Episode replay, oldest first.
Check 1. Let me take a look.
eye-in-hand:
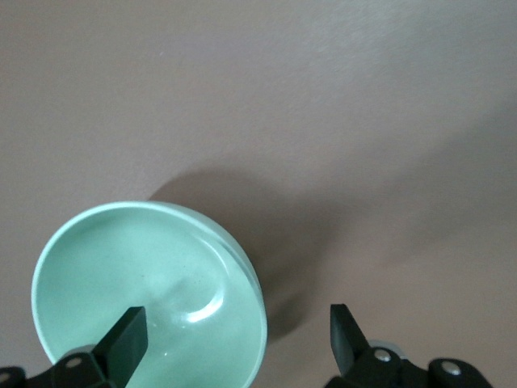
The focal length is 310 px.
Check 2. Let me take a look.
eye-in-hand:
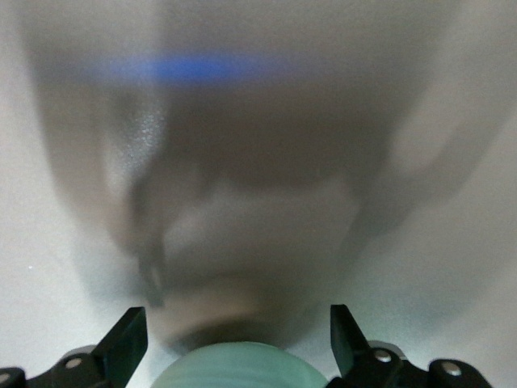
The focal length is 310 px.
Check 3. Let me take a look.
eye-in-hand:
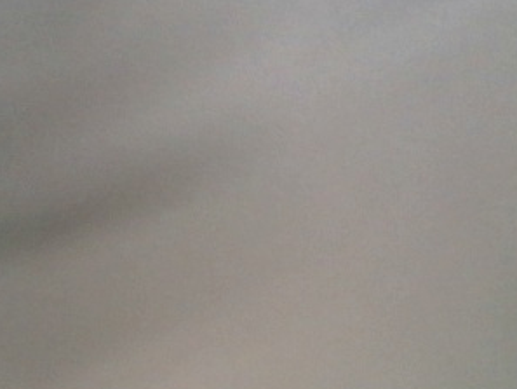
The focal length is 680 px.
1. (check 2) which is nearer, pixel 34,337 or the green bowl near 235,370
Going with the green bowl near 235,370.
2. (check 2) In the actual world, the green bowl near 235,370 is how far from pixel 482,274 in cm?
Just about 13.7cm.
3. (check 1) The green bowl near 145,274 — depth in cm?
Looks like 20.2cm.
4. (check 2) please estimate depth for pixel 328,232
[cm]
Approximately 13.6cm.
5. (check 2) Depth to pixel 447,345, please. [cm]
Maybe 21.1cm.
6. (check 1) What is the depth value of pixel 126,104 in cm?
Estimated at 20.3cm.
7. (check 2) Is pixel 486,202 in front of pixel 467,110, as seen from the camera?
No.
